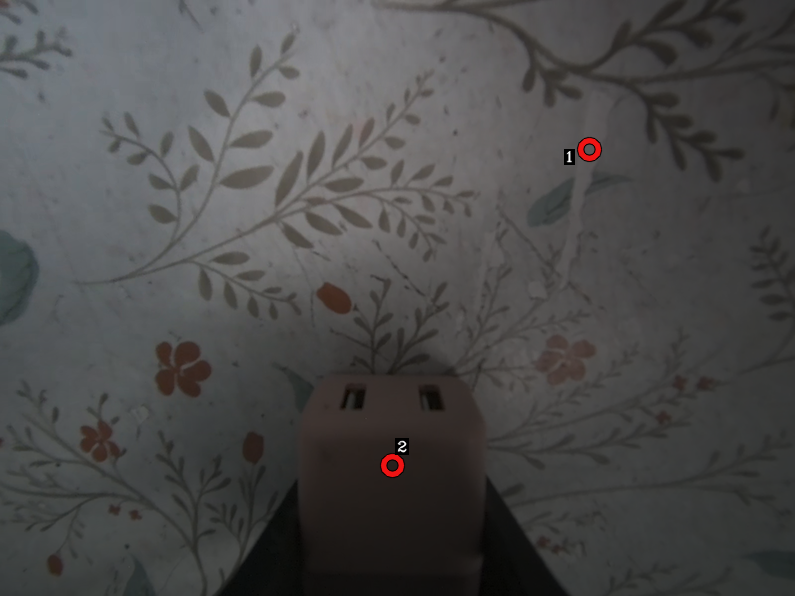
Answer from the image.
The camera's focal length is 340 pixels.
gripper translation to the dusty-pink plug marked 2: right 0.1 cm, up 2.8 cm, back 1.4 cm
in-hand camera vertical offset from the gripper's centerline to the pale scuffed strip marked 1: up 8.2 cm
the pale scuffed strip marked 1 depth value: 7.8 cm
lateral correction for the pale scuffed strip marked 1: right
